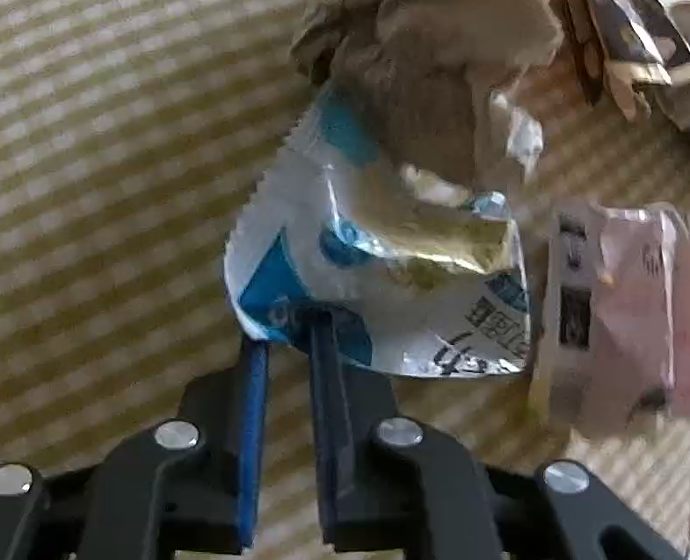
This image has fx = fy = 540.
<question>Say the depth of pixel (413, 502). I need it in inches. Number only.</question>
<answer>2.9</answer>
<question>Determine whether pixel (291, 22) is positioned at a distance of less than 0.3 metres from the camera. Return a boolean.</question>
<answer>true</answer>
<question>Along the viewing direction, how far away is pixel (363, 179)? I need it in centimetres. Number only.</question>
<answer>11.9</answer>
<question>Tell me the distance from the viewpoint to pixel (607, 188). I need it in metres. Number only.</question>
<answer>0.195</answer>
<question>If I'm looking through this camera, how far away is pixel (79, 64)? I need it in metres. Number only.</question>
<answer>0.136</answer>
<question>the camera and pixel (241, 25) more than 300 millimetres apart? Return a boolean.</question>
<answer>false</answer>
